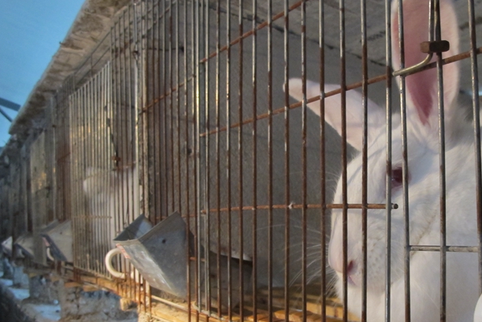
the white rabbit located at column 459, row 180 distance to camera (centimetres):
42
